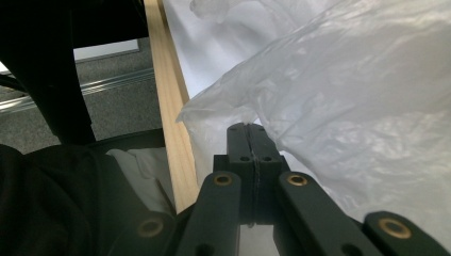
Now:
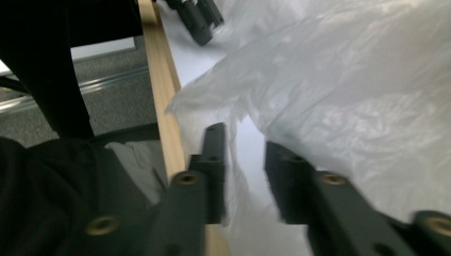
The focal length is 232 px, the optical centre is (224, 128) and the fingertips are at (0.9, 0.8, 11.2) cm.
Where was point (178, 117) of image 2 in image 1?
[188, 127]
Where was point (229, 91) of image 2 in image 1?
[240, 98]
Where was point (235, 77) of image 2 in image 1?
[246, 85]
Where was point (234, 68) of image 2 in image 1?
[245, 77]
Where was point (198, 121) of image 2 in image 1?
[210, 129]
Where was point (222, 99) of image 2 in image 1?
[234, 107]
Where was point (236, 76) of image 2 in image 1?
[247, 84]
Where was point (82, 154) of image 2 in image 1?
[83, 162]
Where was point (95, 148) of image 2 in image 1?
[96, 156]
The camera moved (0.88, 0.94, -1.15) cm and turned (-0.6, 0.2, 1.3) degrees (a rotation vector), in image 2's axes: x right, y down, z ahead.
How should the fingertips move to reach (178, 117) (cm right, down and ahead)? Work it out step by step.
Match in image 1: (188, 127)
Lens distortion: small
Without the rotation = (188, 127) rotated by (0.6, -0.2, -1.3) degrees = (187, 125)
Shift in x = 187 − 178 = 9 px, too small to triangulate
Depth ≈ 19.5 cm
Right of the camera = (x − centre x) × depth / focal length = (178 − 224) × 19.5 / 232 = -3.9 cm
Down from the camera = (y − centre y) × depth / focal length = (117 − 128) × 19.5 / 232 = -0.9 cm
From the fingertips = (right, down, depth) − fingertips = (-3.9, -0.9, 19.5) − (0.9, 0.8, 11.2) = (-4.8, -1.7, 8.3) cm
Between the fingers? no
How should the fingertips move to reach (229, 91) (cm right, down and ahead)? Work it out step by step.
Match in image 1: (240, 98)
Lens distortion: small
Without the rotation = (240, 98) rotated by (0.6, -0.2, -1.3) degrees = (238, 95)
Shift in x = 238 − 229 = 9 px, too small to triangulate
Depth ≈ 18.2 cm
Right of the camera = (x − centre x) × depth / focal length = (229 − 224) × 18.2 / 232 = 0.4 cm
Down from the camera = (y − centre y) × depth / focal length = (91 − 128) × 18.2 / 232 = -2.9 cm
From the fingertips = (right, down, depth) − fingertips = (0.4, -2.9, 18.2) − (0.9, 0.8, 11.2) = (-0.5, -3.7, 7.0) cm
Between the fingers? no
